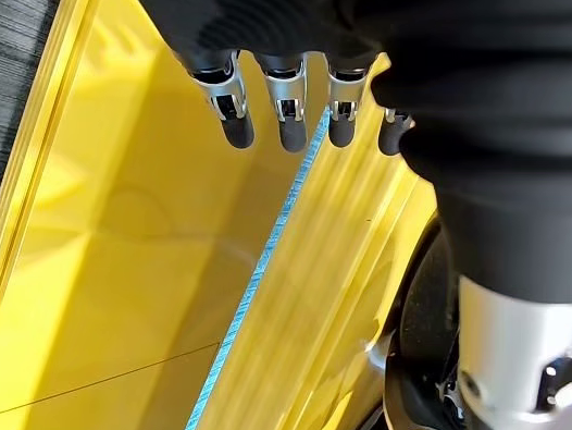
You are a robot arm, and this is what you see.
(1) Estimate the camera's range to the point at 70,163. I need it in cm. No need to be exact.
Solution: I'd estimate 31 cm.
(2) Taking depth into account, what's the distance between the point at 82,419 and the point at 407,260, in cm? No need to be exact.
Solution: ~46 cm
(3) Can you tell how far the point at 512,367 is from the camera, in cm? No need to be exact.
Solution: 7 cm, roughly.
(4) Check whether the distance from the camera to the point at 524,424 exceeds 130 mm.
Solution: no
